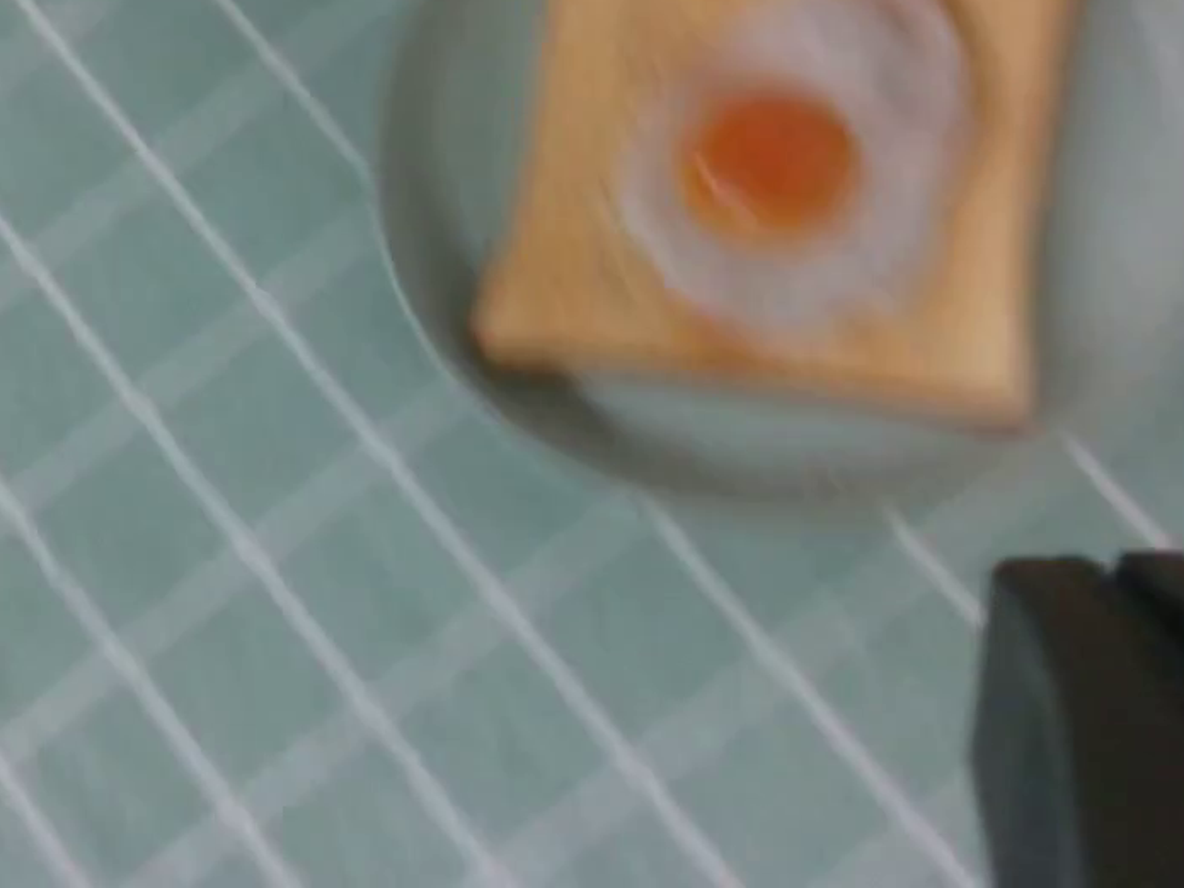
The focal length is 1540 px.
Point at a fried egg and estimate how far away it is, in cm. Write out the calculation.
Pixel: (798, 144)
Opposite edges: (673, 292), (958, 38)
Apparent span = √((958 - 673)² + (292 - 38)²) = 382 px
Actual span ≈ 7.9 cm
Distance = focal length · actual span / apparent span = 1540 · 7.9 / 382 = 31.8 cm
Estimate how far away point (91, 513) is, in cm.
38.4
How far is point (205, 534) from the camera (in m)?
0.379
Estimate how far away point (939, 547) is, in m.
0.352
